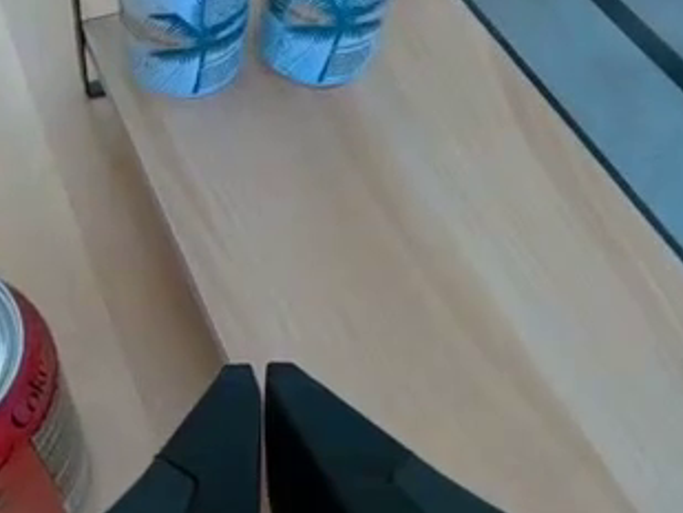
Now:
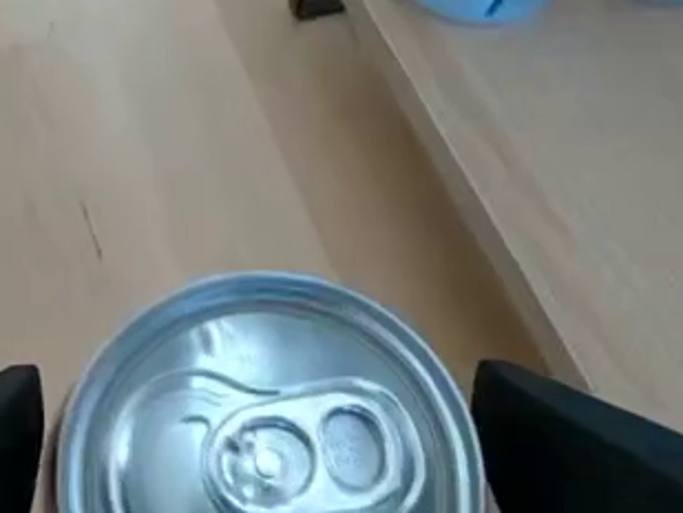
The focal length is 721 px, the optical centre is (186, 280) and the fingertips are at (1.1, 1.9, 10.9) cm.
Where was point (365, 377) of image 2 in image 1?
out of view
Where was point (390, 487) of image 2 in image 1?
out of view
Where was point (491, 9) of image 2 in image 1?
[194, 90]
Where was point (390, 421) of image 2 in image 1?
out of view
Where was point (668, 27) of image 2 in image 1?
[316, 102]
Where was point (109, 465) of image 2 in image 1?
out of view
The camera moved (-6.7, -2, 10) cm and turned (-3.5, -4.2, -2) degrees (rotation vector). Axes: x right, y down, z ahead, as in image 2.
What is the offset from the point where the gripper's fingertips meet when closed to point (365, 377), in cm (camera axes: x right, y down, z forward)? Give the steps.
Same point in image 1: out of view, so can't triangulate
Depth by eye ≈ 9.8 cm
Right of the camera = (x - centre x) · depth / focal length = (365 - 186) · 9.8 / 721 = 2.4 cm
Down from the camera = (y - centre y) · depth / focal length = (377 - 280) · 9.8 / 721 = 1.3 cm
From the fingertips = (right, down, depth) - fingertips = (2.4, 1.3, 9.8) - (1.1, 1.9, 10.9) = (1.3, -0.6, -1.1) cm
Between the fingers? yes
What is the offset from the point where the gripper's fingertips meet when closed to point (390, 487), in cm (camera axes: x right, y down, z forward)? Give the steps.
Same point in image 1: out of view, so can't triangulate
Depth by eye ≈ 9.1 cm
Right of the camera = (x - centre x) · depth / focal length = (390 - 186) · 9.1 / 721 = 2.6 cm
Down from the camera = (y - centre y) · depth / focal length = (487 - 280) · 9.1 / 721 = 2.6 cm
From the fingertips = (right, down, depth) - fingertips = (2.6, 2.6, 9.1) - (1.1, 1.9, 10.9) = (1.5, 0.7, -1.8) cm
Between the fingers? yes
